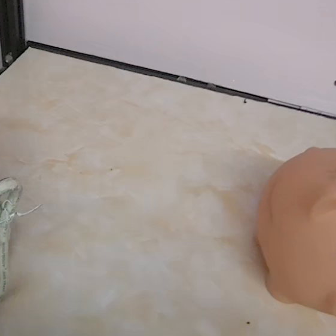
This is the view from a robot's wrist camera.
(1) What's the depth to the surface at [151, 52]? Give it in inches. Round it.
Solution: 23
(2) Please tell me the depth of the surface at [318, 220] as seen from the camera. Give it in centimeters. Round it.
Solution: 28
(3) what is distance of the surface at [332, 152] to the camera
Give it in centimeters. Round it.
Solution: 32
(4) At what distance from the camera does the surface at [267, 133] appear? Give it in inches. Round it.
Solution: 20
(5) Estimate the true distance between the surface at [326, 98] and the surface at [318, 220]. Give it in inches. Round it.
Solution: 14
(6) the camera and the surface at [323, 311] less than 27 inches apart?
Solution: Yes
